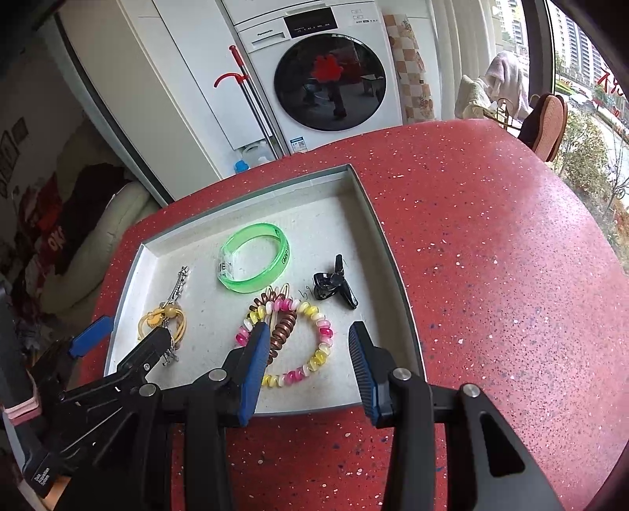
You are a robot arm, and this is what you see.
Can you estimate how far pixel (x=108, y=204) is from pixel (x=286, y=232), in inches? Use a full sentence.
The straight-line distance between pixel (x=286, y=232) and pixel (x=108, y=204) is 40.3 in.
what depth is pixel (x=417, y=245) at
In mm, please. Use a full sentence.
In camera coordinates, pixel (x=417, y=245) has a depth of 193 mm.
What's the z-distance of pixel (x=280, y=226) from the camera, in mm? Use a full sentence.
The z-distance from the camera to pixel (x=280, y=226) is 251 mm.
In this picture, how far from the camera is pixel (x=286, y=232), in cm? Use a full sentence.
Along the camera's viewing axis, pixel (x=286, y=232) is 24.3 cm out.
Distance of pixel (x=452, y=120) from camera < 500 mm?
yes
